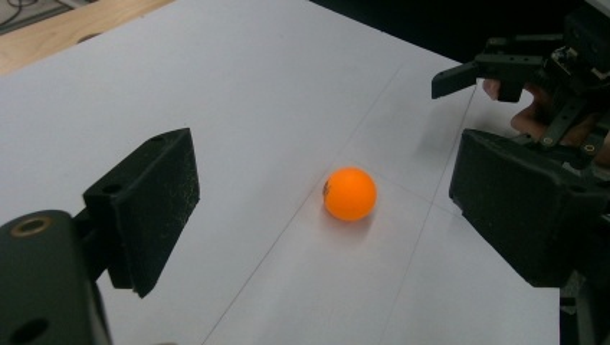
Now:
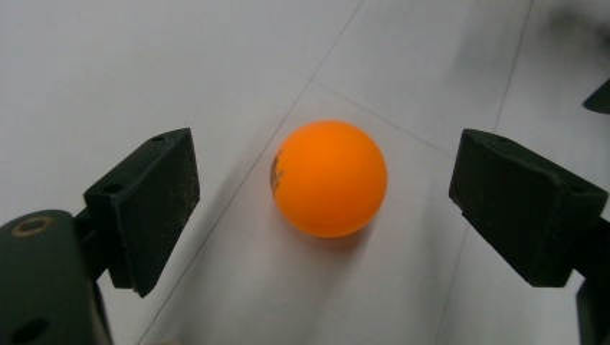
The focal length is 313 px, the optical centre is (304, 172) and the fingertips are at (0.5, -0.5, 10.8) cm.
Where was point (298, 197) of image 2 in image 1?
[337, 196]
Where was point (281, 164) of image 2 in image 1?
[330, 183]
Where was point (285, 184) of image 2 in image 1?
[332, 191]
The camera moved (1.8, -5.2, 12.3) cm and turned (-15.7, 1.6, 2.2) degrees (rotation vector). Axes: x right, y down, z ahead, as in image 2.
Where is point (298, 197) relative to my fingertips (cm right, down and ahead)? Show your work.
Match in image 1: (337, 196)
Lens distortion: small
Without the rotation = (337, 196) rotated by (15.7, -1.6, -2.2) degrees = (328, 108)
Parallax in y = 108 - 197 = -89 px
Pixels from centre = 108 - 172 = -64 px
Depth = (focal length × move down - pixels from centre × move ahead) / parallax = (313 × (-5.2) - (-64) × 12.3) / (-89) = (-1627.6 - (-787.2)) / (-89) = -840.4 / (-89) = 9.4 cm
Right of the camera = (x - centre x) × depth / focal length = (298 - 304) × 9.4 / 313 = -0.2 cm
Down from the camera = (y - centre y) × depth / focal length = (197 - 172) × 9.4 / 313 = 0.8 cm
Offset = (right, down, depth) - fingertips = (-0.2, 0.8, 9.4) - (0.5, -0.5, 10.8) = (-0.7, 1.3, -1.4) cm
Between the fingers? yes
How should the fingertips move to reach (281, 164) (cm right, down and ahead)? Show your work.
Match in image 1: (330, 183)
Lens distortion: small
Without the rotation = (330, 183) rotated by (15.7, -1.6, -2.2) degrees = (321, 95)
Parallax in y = 95 - 164 = -69 px
Pixels from centre = 95 - 172 = -77 px
Depth = (focal length × move down - pixels from centre × move ahead) / parallax = (313 × (-5.2) - (-77) × 12.3) / (-69) = (-1627.6 - (-947.1)) / (-69) = -680.5 / (-69) = 9.9 cm
Right of the camera = (x - centre x) × depth / focal length = (281 - 304) × 9.9 / 313 = -0.7 cm
Down from the camera = (y - centre y) × depth / focal length = (164 - 172) × 9.9 / 313 = -0.3 cm
Offset = (right, down, depth) - fingertips = (-0.7, -0.3, 9.9) - (0.5, -0.5, 10.8) = (-1.2, 0.2, -0.9) cm
Between the fingers? yes
